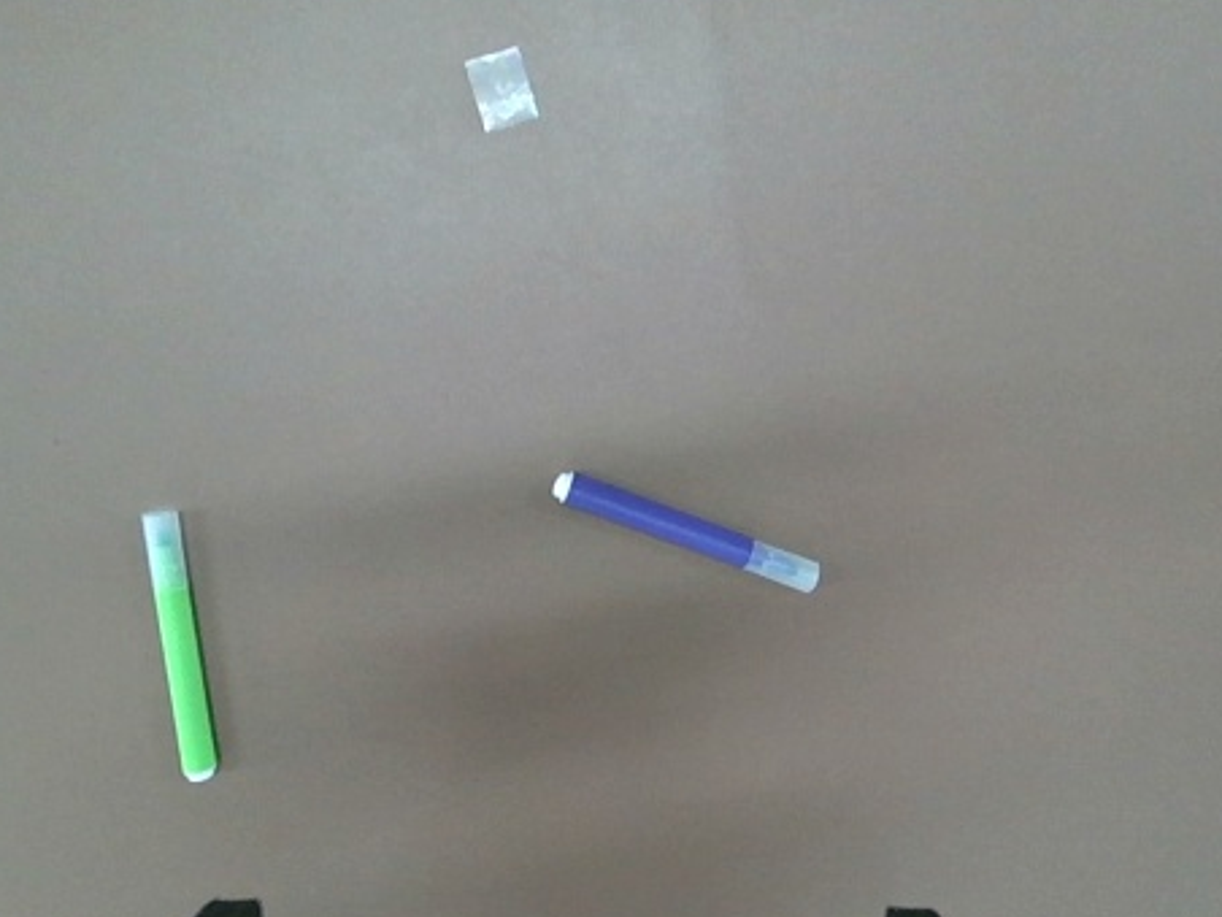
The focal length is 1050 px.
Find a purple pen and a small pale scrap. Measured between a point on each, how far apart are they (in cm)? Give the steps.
Purple pen: pixel (688, 534), depth: about 48.5 cm
Small pale scrap: pixel (501, 90), depth: about 43.6 cm
Difference across the image: about 20.2 cm
Depth difference = 48.5 - 43.6 = 4.9 cm
Straight-line distance = sqrt(difference across the image^2 + depth difference^2) = sqrt(20.2^2 + 4.9^2) = 20.8 cm
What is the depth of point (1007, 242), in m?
0.470
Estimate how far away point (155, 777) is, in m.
0.505
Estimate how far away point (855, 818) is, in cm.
53.3
